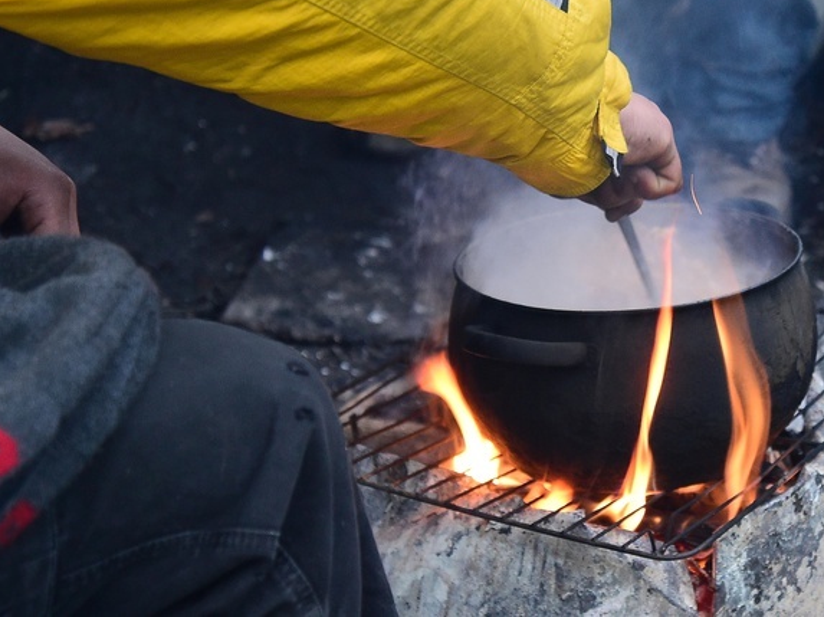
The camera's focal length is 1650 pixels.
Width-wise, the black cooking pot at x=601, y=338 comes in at 10 inches.
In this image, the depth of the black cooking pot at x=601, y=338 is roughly 44 inches.
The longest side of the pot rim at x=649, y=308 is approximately 10 inches.
